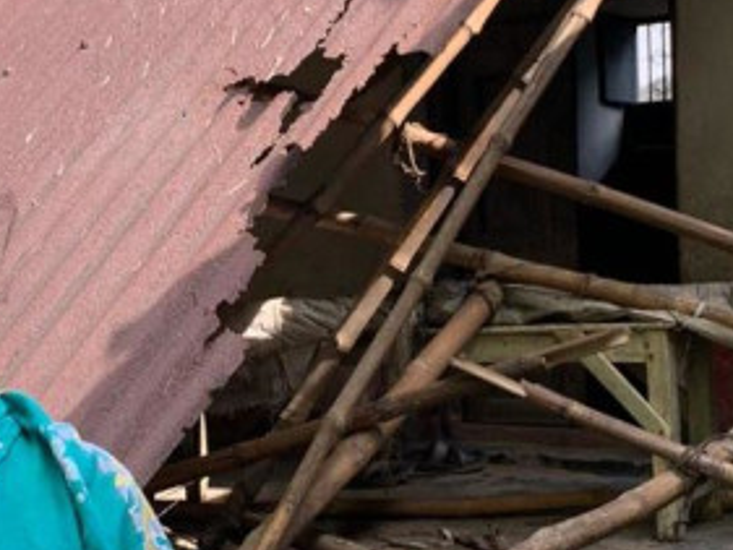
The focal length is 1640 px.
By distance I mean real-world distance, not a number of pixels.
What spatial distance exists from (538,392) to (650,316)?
98 centimetres

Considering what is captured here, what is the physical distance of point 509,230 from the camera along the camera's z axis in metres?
8.98

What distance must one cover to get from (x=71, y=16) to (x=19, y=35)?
0.15 metres

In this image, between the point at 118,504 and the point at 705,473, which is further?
the point at 705,473

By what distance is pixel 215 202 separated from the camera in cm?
351

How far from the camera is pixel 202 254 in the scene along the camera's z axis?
3373 mm

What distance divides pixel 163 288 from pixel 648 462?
3.71 metres

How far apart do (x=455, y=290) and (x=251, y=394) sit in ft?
3.99

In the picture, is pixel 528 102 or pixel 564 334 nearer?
pixel 528 102

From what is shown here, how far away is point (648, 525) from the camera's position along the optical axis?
5.72 meters

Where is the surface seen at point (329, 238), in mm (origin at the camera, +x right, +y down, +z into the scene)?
(-161, -160, 7216)

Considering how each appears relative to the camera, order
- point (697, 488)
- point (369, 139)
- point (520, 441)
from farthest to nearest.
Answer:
point (520, 441)
point (697, 488)
point (369, 139)

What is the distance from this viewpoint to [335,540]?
14.9 ft

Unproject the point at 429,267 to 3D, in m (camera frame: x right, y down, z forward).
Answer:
(0.16, -0.02, 4.32)

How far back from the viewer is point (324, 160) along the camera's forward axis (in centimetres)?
650

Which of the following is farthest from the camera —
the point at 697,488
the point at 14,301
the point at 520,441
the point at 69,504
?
the point at 520,441

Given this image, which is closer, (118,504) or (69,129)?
(118,504)

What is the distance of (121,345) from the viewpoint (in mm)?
3183

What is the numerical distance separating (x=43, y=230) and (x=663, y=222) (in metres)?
2.35

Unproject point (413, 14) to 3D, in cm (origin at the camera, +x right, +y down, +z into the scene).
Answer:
(11, -62, 394)

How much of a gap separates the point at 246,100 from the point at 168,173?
1.04 ft

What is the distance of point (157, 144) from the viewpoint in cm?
376

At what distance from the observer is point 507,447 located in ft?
24.2
